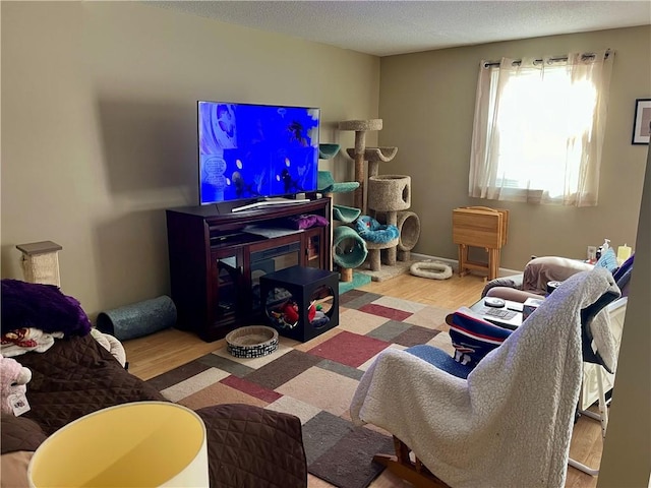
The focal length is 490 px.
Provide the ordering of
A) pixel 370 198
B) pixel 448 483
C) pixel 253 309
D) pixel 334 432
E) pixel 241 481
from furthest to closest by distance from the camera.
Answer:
pixel 370 198
pixel 253 309
pixel 334 432
pixel 448 483
pixel 241 481

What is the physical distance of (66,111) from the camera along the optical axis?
116 inches

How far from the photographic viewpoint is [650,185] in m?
0.90

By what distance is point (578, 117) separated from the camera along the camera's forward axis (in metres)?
4.12

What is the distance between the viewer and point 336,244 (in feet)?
14.6

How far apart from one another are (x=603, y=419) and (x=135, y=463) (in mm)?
1895

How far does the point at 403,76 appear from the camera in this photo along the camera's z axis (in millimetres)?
5148

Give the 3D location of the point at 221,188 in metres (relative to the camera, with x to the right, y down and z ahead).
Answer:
(-0.70, -0.37, 3.28)

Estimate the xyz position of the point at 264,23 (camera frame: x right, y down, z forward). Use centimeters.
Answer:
(-46, -167, 373)

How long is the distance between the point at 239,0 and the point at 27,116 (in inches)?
57.0

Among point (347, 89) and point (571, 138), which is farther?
point (347, 89)

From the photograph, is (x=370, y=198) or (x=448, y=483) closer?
(x=448, y=483)

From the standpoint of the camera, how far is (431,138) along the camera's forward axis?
5.05m

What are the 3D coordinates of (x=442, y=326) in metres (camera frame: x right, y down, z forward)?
(0.84, 0.60, 3.53)

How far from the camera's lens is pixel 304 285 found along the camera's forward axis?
3160 millimetres

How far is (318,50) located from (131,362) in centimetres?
314

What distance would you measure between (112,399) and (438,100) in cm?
421

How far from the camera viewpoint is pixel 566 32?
404 cm

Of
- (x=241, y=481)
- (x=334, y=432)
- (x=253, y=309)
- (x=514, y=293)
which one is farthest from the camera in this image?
(x=253, y=309)

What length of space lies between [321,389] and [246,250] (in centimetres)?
117

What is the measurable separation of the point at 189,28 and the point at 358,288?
8.17ft

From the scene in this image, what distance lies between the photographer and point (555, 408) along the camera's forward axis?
1407mm

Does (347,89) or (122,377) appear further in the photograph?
(347,89)
